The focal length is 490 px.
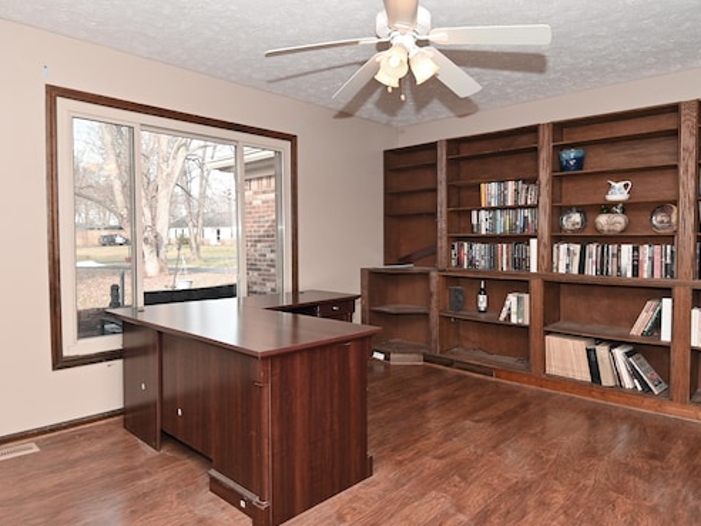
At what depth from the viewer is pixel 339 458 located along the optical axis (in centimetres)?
242

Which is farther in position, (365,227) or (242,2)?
(365,227)

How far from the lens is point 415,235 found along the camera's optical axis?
18.5ft

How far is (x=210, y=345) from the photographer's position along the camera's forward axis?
2.47 m

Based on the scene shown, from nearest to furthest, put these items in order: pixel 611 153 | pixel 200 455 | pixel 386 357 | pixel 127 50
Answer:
pixel 200 455
pixel 127 50
pixel 611 153
pixel 386 357

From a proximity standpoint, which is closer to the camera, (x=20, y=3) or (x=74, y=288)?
(x=20, y=3)

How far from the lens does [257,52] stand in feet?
11.2

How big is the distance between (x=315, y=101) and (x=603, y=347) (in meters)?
3.31

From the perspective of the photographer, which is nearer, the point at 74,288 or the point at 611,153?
the point at 74,288

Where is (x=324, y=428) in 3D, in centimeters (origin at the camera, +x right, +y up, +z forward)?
(-12, -78, 234)

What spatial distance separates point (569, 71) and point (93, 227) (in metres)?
3.69

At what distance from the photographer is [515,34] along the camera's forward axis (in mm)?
2161

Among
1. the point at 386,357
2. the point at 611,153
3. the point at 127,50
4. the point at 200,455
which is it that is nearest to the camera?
the point at 200,455

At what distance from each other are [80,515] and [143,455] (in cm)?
62

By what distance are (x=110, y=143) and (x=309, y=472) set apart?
2661 millimetres

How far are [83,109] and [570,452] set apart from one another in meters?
3.78

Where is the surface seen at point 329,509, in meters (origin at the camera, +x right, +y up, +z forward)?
(-0.10, -1.15, 2.30)

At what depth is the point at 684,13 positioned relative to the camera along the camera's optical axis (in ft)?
9.07

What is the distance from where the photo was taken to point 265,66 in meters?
3.70

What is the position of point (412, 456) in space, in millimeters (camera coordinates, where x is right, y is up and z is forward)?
(359, -1121, 2856)

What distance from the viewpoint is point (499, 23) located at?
2925 mm

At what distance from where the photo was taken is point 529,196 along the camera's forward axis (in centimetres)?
440

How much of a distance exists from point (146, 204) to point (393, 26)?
2.40 metres
